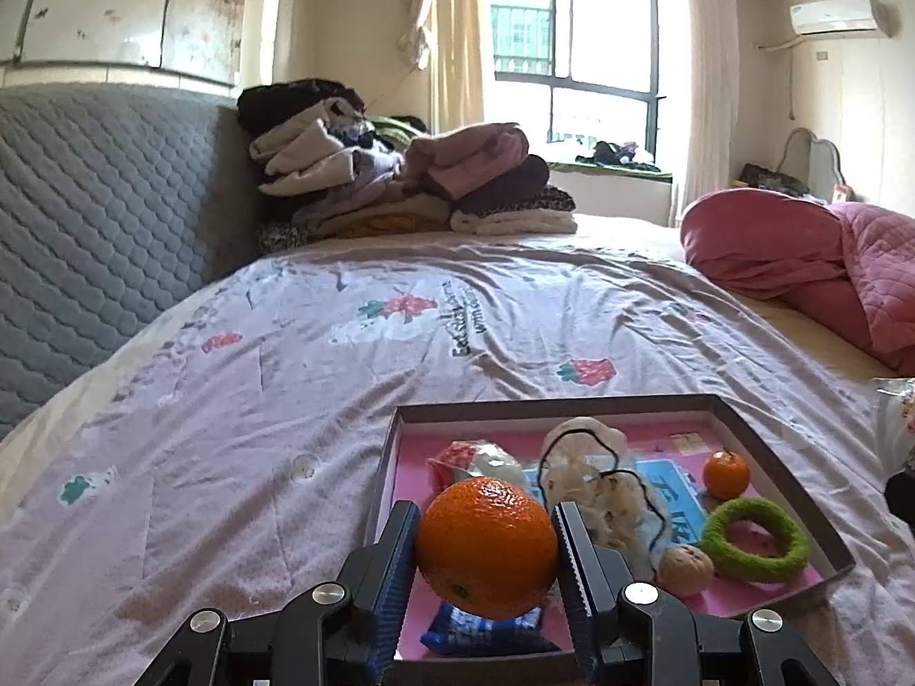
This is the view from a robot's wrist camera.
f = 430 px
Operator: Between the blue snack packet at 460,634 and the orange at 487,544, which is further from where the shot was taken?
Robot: the blue snack packet
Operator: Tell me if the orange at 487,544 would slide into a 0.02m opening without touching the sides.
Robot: nope
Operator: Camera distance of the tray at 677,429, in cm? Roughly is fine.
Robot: approx. 36cm
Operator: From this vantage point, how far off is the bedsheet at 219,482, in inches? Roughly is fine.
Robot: approx. 11in
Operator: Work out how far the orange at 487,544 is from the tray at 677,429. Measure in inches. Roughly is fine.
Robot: approx. 12in
